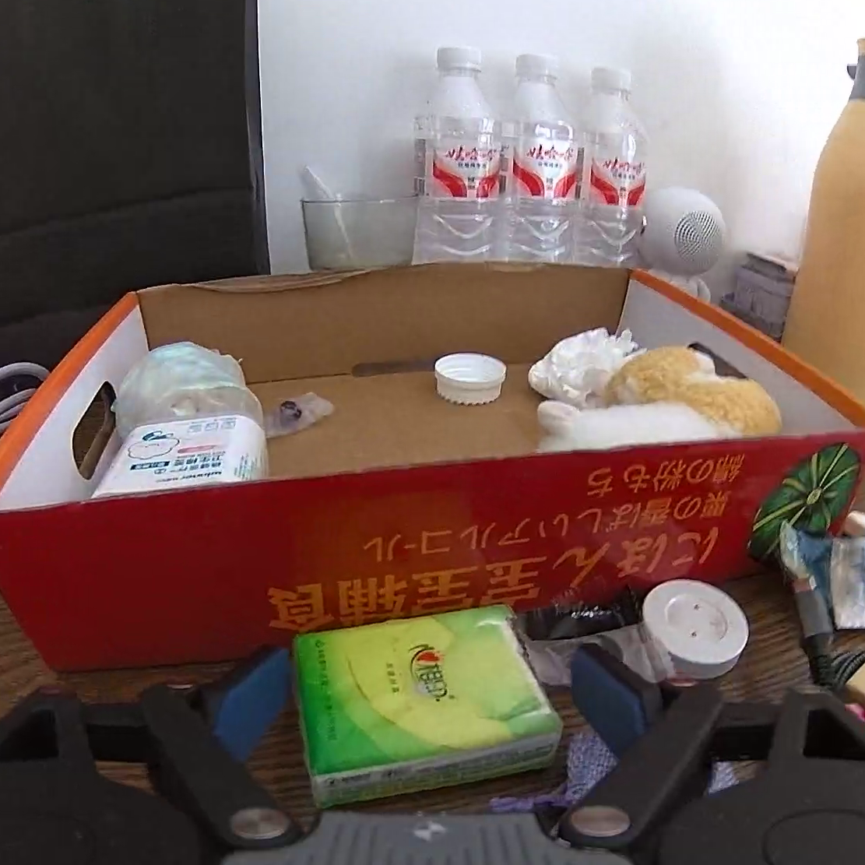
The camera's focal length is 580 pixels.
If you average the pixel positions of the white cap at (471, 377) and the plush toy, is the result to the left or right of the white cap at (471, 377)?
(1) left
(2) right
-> (2)
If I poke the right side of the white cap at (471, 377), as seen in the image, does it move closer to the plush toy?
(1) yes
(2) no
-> (2)
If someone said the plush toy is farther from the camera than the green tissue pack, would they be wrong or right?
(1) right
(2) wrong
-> (1)
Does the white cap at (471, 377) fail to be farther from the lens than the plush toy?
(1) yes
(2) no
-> (2)
